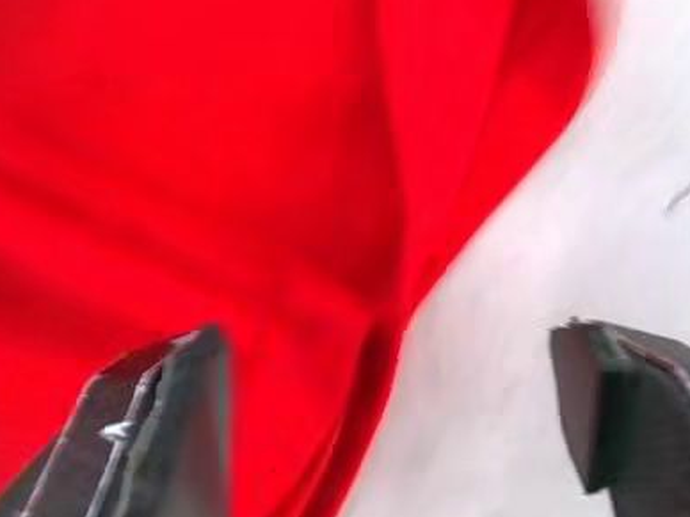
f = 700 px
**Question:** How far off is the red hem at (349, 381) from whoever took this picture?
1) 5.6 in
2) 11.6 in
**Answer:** 1)

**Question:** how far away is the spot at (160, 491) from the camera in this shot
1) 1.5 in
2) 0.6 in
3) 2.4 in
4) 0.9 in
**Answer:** 3)

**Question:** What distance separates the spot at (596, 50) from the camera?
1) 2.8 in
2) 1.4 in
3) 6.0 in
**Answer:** 3)

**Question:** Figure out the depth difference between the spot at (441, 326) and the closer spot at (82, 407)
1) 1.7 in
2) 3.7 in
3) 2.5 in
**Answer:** 3)

